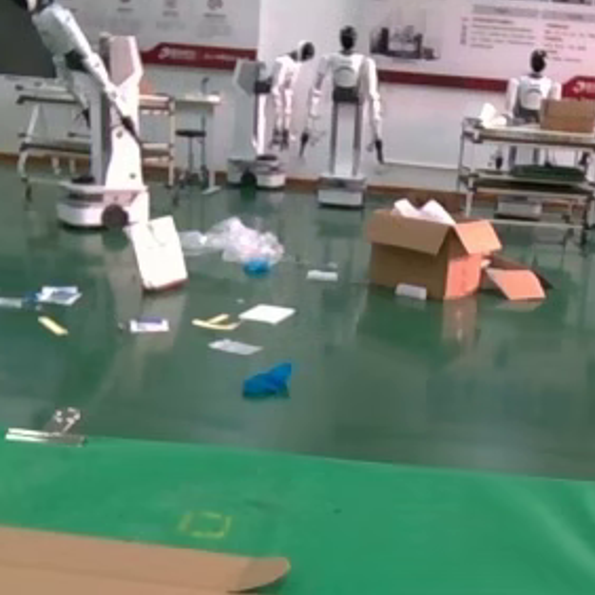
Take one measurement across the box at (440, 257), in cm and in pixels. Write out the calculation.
Real size ≈ 59.4 cm
Opposite edges: (372, 251), (481, 261)
Size in the image = √((481 - 372)² + (261 - 251)²) = 109 px
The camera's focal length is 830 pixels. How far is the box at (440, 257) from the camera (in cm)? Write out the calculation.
Distance = focal length · real size / size in the image = 830 · 59.4 / 109 = 452.3 cm
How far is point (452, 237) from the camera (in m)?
4.246
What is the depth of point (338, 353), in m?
3.515
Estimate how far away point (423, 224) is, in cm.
424.2
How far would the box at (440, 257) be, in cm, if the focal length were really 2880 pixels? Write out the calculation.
Distance = focal length · real size / size in the image = 2880 · 59.4 / 109 = 1569.5 cm
